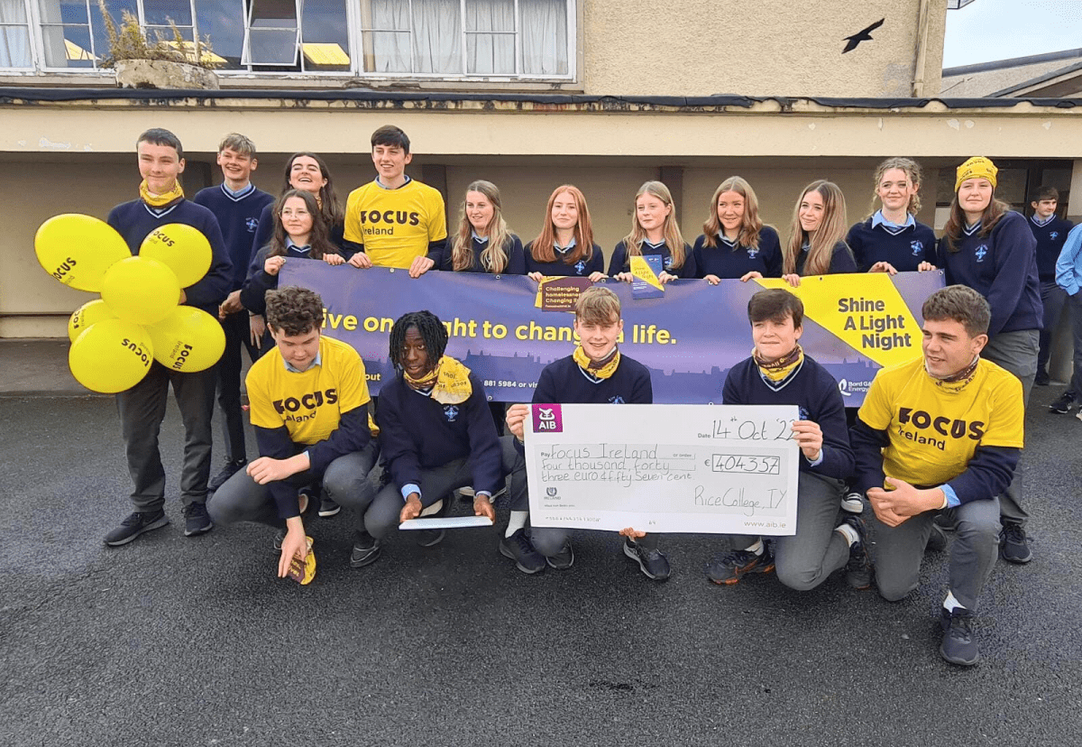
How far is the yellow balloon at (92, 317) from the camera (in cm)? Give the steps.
Edge pixels: (68, 336), (111, 310)
True size: about 27.1 cm
Size in the image = sqrt((111 - 68)^2 + (336 - 310)^2) = 50 px
Focal length: about 620 px
Depth = focal length * true size / size in the image = 620 * 27.1 / 50 = 336.0 cm
